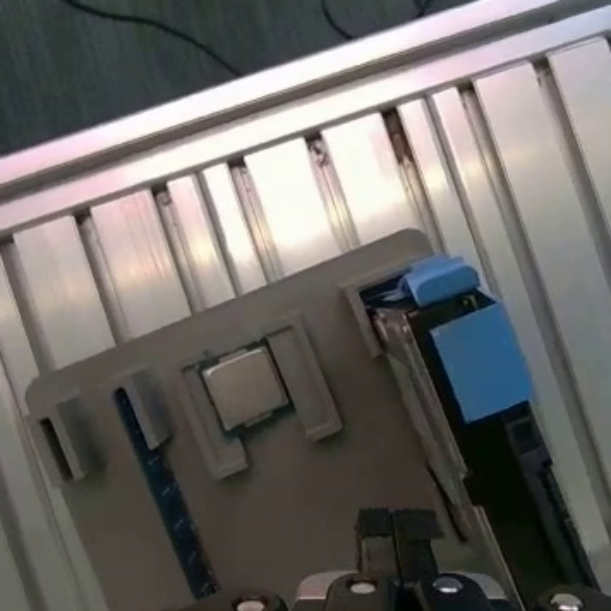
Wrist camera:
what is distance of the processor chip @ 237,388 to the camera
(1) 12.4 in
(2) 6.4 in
1
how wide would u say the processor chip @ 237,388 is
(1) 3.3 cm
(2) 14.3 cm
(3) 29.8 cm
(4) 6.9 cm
1
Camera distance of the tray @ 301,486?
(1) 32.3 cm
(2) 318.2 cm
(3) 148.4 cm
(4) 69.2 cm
1
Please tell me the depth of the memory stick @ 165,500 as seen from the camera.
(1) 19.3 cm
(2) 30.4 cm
2
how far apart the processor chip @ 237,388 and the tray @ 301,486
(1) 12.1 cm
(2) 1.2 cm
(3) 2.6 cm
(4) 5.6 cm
4
